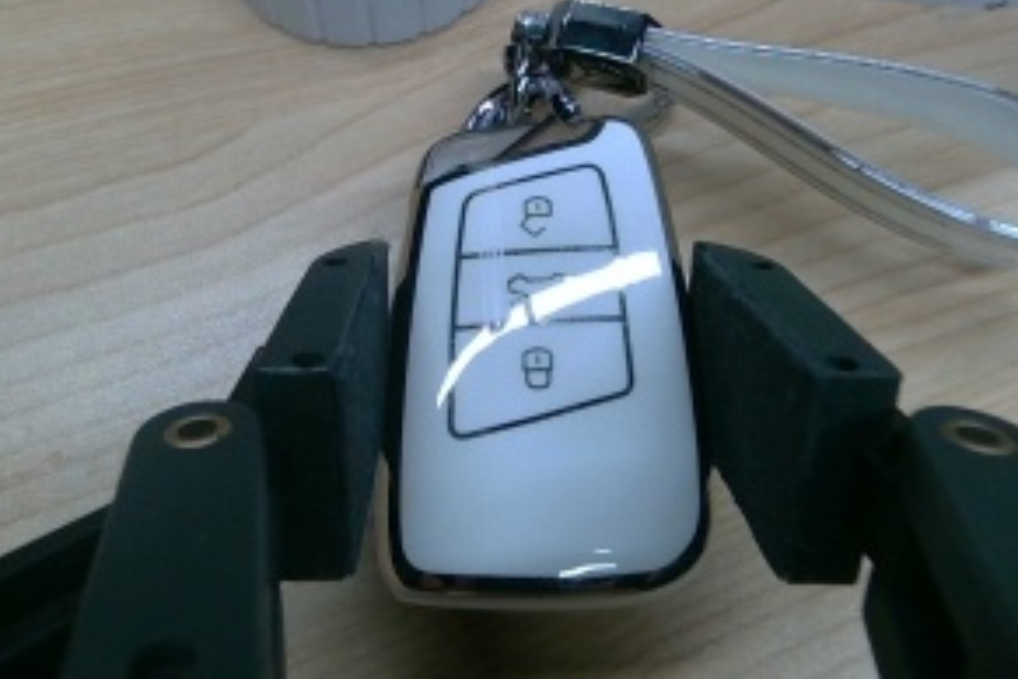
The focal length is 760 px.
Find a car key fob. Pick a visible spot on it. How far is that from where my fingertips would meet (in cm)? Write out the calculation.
Where the fingertips would meet: at (530, 309), depth ≈ 11.4 cm
Car key fob: at (543, 509), depth ≈ 8.7 cm
Ahead = object depth - fingertip depth = 8.7 - 11.4 = -2.7 cm
Right of the fingertips ≈ -0.1 cm
Down from the fingertips ≈ 2.1 cm
Total distance = sqrt(ahead^2 + right^2 + down^2) = sqrt((-2.7)^2 + (-0.1)^2 + 2.1^2) = 3.4 cm
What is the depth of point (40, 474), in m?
0.146
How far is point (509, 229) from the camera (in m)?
0.114
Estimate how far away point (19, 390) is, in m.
0.155
